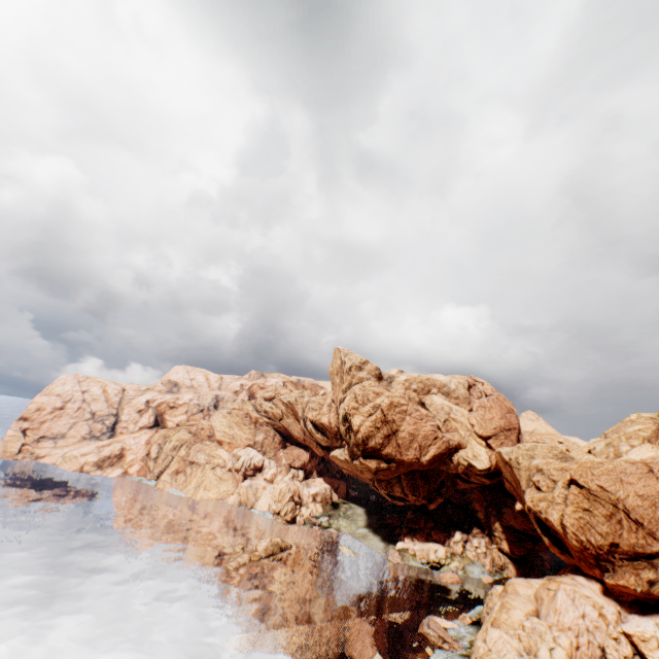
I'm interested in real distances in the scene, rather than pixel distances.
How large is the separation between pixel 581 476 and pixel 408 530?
44502 mm

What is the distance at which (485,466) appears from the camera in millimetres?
69000

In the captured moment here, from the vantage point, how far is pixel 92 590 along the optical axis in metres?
41.8

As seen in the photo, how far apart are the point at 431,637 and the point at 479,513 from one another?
41879 millimetres

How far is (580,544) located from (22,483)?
110m

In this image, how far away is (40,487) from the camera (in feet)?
252

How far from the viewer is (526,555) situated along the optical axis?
7519 centimetres

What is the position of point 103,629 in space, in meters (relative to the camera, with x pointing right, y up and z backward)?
(-24.35, -32.34, -35.50)

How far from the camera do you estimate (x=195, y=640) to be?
36156mm

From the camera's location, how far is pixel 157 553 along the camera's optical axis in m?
54.7

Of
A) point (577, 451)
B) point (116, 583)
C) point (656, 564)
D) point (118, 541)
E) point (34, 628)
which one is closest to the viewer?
point (34, 628)

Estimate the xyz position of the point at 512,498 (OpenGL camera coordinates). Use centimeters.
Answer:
(4285, -3971, -7725)

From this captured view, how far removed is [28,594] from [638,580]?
71.3 metres

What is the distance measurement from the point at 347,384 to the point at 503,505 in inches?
1814

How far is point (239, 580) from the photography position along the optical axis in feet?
166

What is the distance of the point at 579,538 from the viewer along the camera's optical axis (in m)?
41.8

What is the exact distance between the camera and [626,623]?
38.7 metres

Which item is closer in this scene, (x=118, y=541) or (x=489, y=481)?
(x=118, y=541)

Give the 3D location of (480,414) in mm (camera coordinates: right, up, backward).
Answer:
(34622, -19497, -75625)

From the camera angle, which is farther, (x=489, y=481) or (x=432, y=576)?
(x=489, y=481)

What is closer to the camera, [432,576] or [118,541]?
[118,541]

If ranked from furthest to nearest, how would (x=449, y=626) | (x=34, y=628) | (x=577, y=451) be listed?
(x=577, y=451) > (x=449, y=626) > (x=34, y=628)

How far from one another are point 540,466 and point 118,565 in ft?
217
